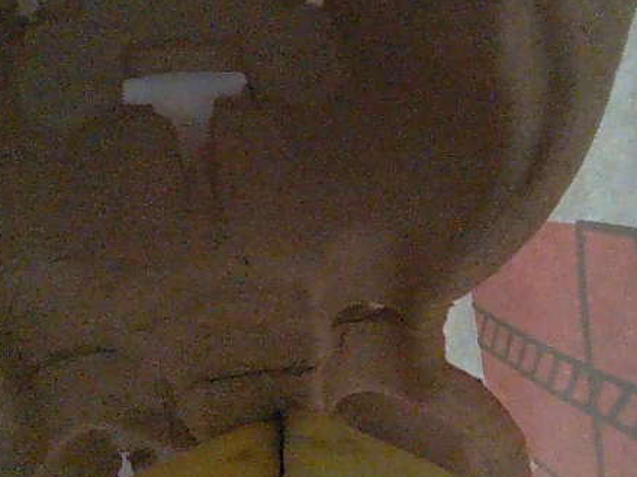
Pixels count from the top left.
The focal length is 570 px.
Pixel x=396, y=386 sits 9.9 cm from the camera.
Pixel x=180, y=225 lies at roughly 8.4 cm from the camera.
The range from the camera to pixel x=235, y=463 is 7.3 cm.
